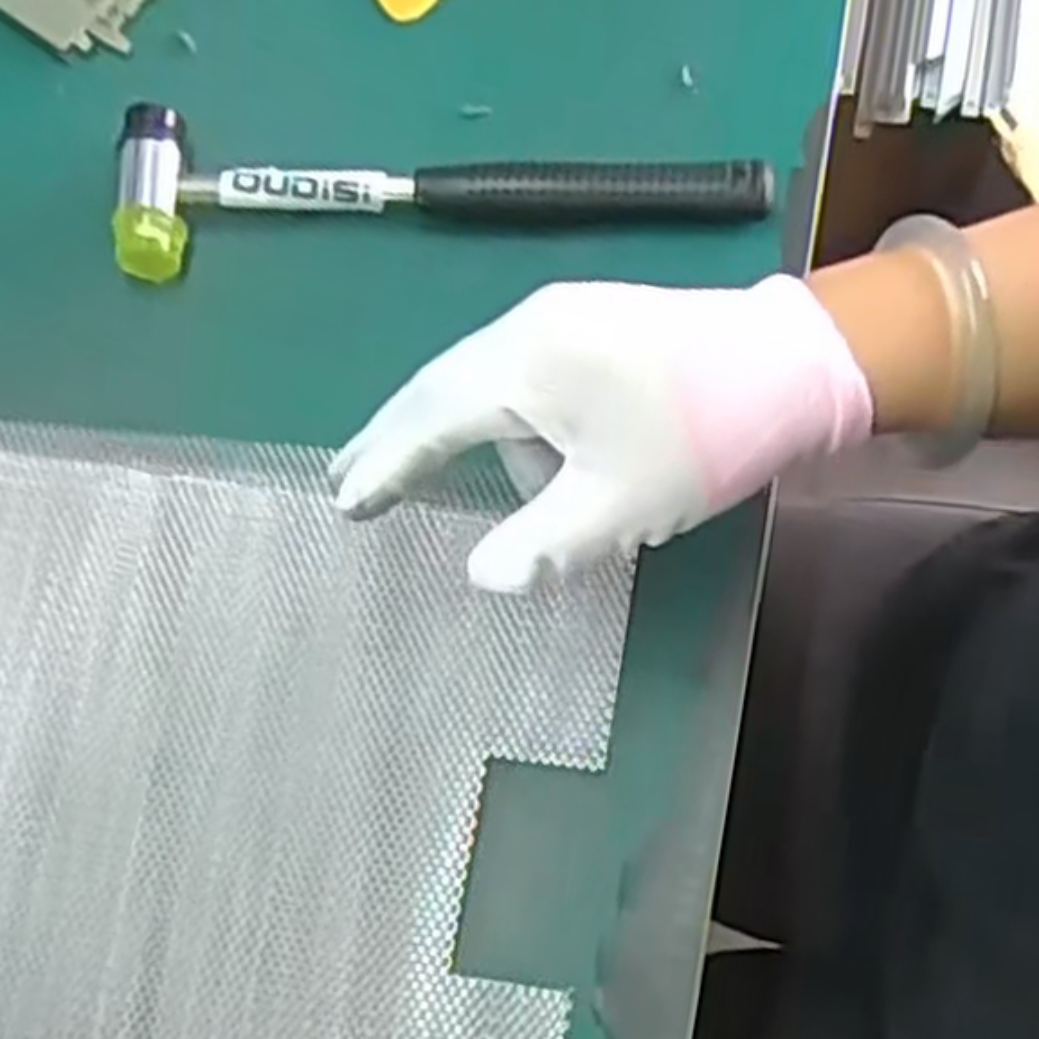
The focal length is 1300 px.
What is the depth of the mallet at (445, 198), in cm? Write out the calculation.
Edges: (117, 152), (769, 215)
Actual size ≈ 24.8 cm
Size in pixels = sqrt((769 - 117)^2 + (215 - 152)^2) = 655 px
Distance from the camera = focal length * actual size / size in pixels = 1300 * 24.8 / 655 = 49.2 cm
